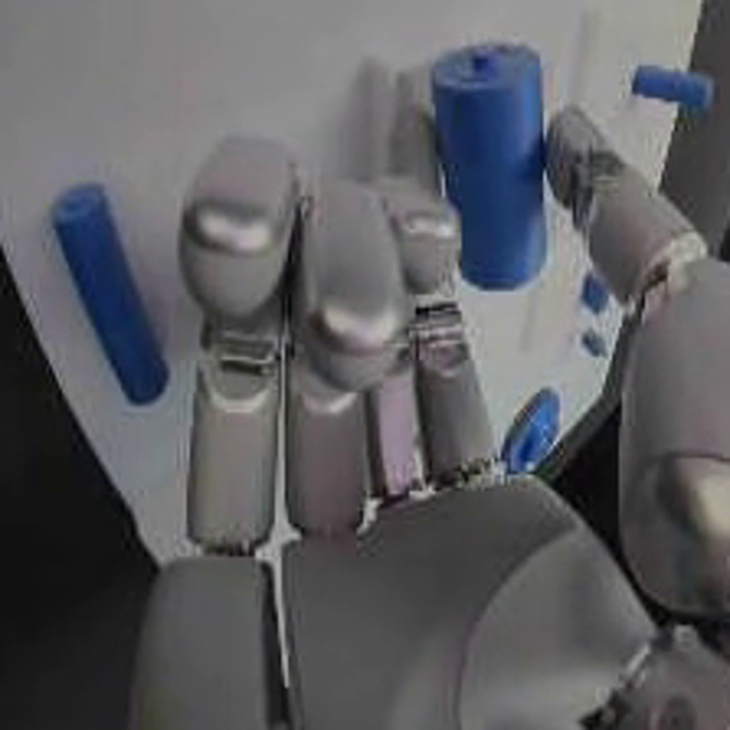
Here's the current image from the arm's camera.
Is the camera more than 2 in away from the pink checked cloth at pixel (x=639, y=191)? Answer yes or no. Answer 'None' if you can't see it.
None
depth of the blue cylinder at pixel (x=489, y=158)
I need it in inches. Answer 'None' if you can't see it.
4.6 in from the camera.
